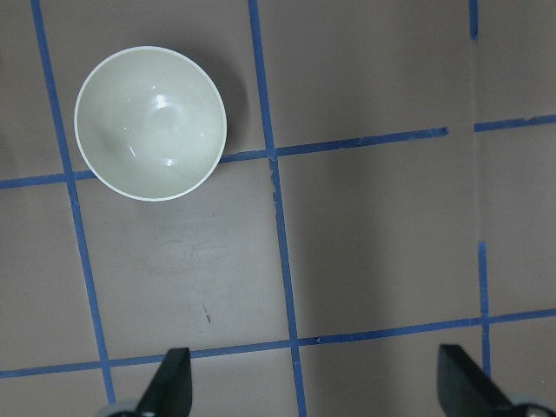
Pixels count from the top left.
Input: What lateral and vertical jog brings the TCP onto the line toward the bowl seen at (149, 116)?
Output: Left 16.3 centimetres, then up 13.2 centimetres
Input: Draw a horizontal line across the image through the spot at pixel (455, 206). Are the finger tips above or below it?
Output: Below
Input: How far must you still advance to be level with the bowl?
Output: 31.9 centimetres
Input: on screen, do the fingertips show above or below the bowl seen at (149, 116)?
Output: Below
